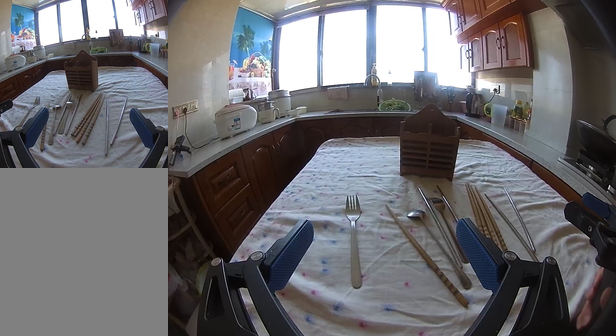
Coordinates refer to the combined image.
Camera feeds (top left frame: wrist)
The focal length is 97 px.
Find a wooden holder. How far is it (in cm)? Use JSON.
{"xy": [81, 74], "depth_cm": 43.4}
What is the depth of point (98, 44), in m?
1.848
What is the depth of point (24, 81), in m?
1.111
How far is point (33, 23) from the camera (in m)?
1.944
